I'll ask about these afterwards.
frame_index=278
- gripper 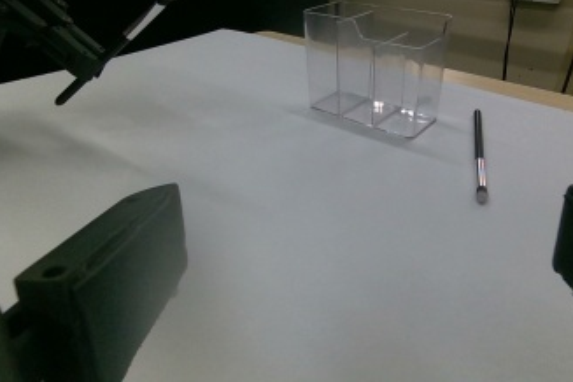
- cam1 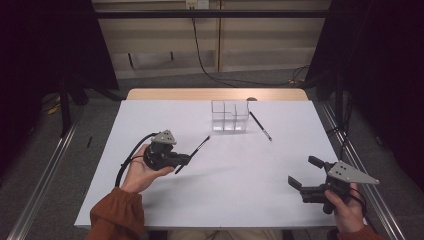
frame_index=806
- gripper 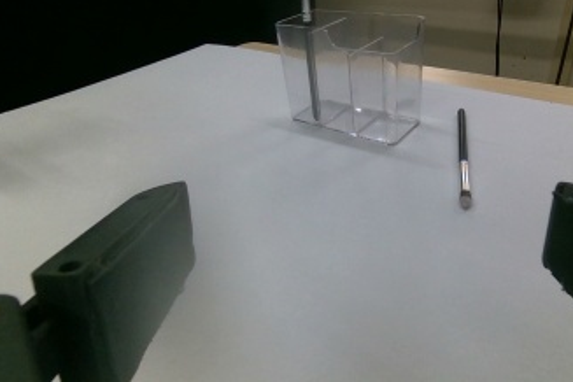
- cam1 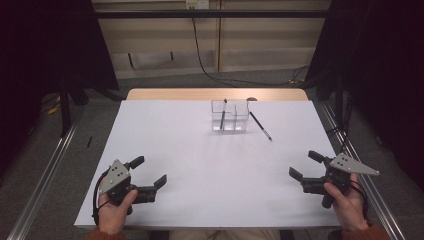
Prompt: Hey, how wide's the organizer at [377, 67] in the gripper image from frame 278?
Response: 13.0 centimeters

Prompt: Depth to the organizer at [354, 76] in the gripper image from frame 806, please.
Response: 32.7 centimeters

